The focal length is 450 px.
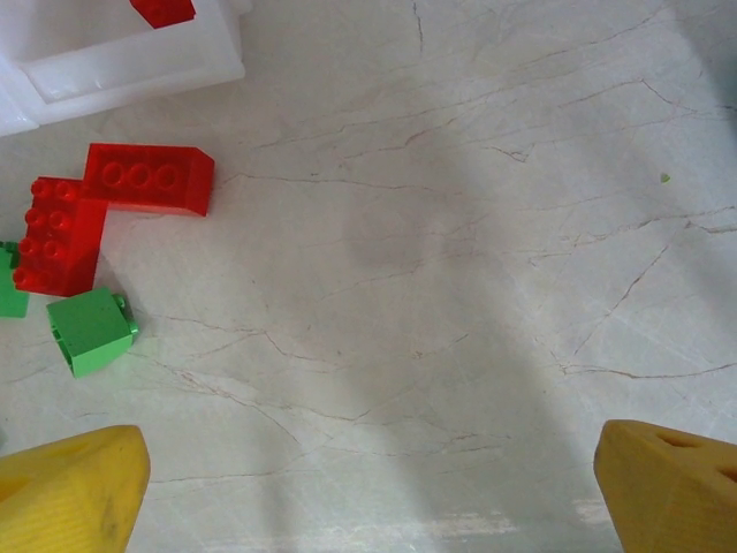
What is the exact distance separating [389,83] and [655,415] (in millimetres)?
198

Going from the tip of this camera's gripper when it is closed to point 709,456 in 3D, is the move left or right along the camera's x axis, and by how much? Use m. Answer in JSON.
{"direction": "right", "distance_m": 0.055}

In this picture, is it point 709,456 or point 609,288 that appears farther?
point 609,288

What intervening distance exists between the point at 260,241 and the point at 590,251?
160mm

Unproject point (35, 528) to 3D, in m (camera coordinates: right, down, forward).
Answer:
(-0.047, 0.035, 0.064)

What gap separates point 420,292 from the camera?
0.712 feet

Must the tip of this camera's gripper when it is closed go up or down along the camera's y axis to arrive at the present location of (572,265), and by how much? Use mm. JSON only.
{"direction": "up", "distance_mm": 41}

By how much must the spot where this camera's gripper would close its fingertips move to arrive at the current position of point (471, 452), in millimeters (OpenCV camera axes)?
(48, 44, 112)

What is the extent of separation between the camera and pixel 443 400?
8.24 inches

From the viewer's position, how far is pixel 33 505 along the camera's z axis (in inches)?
2.50

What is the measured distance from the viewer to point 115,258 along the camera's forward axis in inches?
9.96

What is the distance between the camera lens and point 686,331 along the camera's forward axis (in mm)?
193

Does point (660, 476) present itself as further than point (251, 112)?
No

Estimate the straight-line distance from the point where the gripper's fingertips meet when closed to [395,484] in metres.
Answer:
0.132

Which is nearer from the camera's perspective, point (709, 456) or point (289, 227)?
point (709, 456)

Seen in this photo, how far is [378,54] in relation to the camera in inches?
9.27

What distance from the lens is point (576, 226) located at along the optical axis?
206 millimetres

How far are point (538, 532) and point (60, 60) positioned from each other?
318 mm

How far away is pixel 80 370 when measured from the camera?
0.230m

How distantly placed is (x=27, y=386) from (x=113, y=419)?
0.060 m

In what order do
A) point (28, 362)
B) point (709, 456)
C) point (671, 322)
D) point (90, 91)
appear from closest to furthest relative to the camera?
point (709, 456) → point (671, 322) → point (90, 91) → point (28, 362)

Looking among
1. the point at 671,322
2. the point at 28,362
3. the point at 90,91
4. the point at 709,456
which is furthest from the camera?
the point at 28,362

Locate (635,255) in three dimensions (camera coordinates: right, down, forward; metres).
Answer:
(0.121, -0.010, 0.200)

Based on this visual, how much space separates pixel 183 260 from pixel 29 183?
0.388 feet

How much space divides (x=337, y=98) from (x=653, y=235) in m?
0.165

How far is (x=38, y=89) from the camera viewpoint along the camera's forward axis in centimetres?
23.2

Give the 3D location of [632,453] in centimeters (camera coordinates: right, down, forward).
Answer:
(4.9, 3.2, 8.2)
